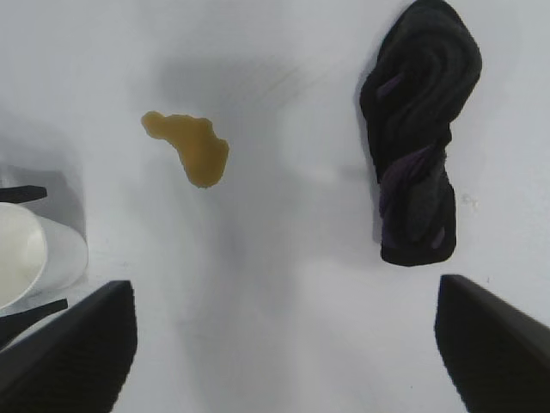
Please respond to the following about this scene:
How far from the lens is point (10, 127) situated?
0.37 meters

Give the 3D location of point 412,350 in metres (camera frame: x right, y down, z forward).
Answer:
(0.076, 0.087, 0.252)

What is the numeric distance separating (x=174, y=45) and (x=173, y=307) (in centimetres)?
18.4

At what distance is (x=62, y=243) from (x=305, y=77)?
0.666ft

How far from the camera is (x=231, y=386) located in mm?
298

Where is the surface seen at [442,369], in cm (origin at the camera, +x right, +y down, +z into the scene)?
(9.1, 9.5, 24.6)

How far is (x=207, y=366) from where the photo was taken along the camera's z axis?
1.000ft

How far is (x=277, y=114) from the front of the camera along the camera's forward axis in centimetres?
27.9

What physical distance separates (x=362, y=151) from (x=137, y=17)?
0.19m

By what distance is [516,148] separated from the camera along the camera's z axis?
22.7 cm

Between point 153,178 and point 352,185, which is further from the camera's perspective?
point 153,178

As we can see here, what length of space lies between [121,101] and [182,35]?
68 mm

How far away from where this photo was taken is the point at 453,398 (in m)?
0.24

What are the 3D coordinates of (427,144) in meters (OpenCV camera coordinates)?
(0.073, -0.025, 0.215)

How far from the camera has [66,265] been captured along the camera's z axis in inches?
12.41

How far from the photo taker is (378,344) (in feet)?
0.85

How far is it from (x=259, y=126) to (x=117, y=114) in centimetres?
11.7

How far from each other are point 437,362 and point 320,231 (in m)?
0.10

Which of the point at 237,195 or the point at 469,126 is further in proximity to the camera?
the point at 237,195

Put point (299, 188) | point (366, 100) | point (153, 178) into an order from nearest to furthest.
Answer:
point (366, 100) → point (299, 188) → point (153, 178)

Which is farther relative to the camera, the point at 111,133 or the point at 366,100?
the point at 111,133

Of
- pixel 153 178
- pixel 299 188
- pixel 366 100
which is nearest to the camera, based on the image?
pixel 366 100

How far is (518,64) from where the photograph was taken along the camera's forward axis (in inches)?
8.88
